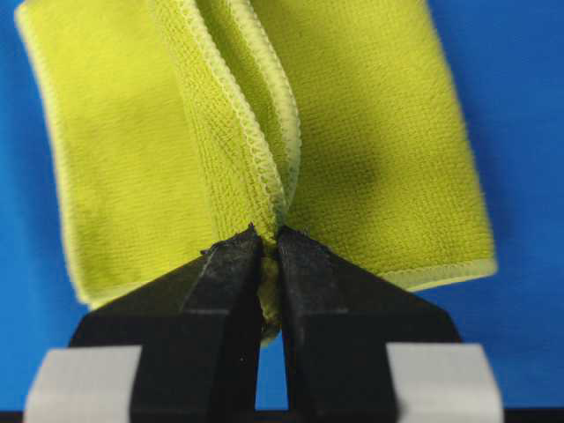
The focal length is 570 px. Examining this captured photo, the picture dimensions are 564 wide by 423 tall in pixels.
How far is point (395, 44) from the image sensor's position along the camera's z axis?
7.36 inches

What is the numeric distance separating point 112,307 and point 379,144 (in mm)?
112

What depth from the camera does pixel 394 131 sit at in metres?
0.18

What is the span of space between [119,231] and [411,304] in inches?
4.74

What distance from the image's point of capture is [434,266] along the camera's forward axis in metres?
0.17

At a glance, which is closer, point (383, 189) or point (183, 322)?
point (183, 322)

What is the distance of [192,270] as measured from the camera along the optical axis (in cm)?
11.3

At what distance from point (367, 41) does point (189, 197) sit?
0.08m

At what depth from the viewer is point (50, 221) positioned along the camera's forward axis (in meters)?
0.21

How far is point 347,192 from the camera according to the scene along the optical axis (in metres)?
0.18

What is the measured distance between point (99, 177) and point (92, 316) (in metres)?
0.11

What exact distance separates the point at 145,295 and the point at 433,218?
0.338ft

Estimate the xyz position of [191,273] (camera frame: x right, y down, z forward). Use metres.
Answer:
(-0.017, 0.010, 0.110)

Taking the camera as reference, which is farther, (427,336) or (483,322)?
(483,322)

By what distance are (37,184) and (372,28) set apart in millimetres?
133

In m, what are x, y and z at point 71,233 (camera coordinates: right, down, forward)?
(-0.068, 0.005, 0.187)

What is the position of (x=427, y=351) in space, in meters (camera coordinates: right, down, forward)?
(0.020, 0.018, 0.078)

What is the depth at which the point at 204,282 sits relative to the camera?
4.12 inches

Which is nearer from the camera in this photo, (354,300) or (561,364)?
(354,300)

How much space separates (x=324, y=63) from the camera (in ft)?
0.61

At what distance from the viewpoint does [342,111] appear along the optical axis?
182 millimetres
